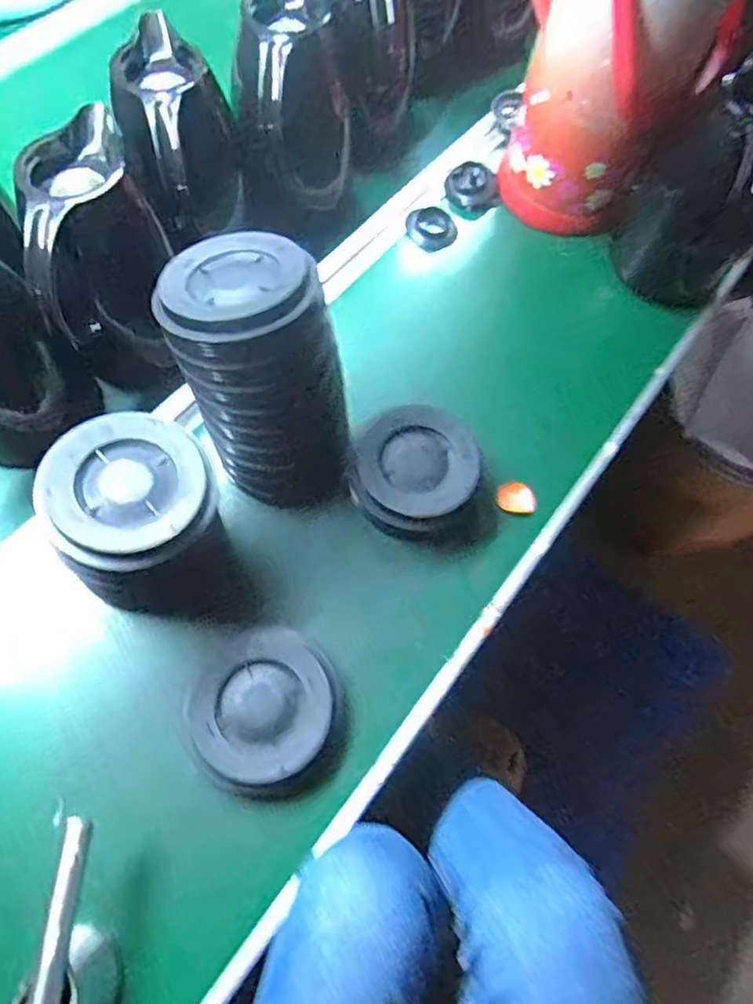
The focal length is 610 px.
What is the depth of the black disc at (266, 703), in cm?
49.0
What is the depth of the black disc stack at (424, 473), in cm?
56.0
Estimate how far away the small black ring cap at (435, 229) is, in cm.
71.0
